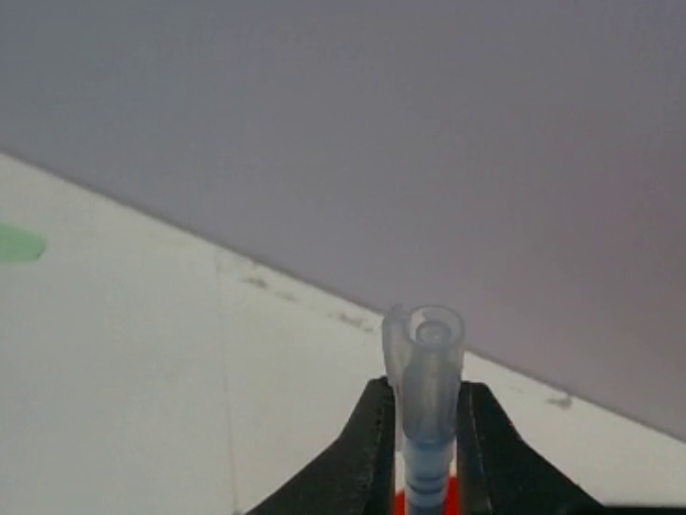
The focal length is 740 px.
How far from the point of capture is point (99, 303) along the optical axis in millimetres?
528

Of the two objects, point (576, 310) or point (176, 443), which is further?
point (176, 443)

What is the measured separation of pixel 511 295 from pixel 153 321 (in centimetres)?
24.4

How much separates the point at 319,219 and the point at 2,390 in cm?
22.6

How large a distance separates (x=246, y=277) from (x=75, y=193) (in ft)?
0.514

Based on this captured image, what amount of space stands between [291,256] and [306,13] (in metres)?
0.200

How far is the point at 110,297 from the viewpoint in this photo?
531 millimetres

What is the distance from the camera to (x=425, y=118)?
381 mm

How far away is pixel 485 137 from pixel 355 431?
279 millimetres

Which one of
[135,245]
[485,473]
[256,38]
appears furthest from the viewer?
[135,245]

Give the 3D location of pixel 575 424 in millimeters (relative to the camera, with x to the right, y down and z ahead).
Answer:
(154, 111, 470)

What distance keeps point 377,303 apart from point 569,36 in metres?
0.256

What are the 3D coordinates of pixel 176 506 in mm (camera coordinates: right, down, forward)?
(-97, 146, 437)

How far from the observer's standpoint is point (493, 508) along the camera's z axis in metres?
0.081

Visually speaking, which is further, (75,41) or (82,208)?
(82,208)

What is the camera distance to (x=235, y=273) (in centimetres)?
54.7

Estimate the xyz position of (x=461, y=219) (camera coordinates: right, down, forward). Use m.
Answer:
(0.069, -0.022, 0.421)

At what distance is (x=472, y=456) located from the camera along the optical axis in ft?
0.330

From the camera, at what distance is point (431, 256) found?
1.502 feet

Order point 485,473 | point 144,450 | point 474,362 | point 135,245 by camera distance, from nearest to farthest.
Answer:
point 485,473, point 144,450, point 474,362, point 135,245

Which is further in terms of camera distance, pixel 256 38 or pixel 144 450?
pixel 144 450

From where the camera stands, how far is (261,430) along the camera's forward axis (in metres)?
0.468

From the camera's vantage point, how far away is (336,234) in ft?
1.602
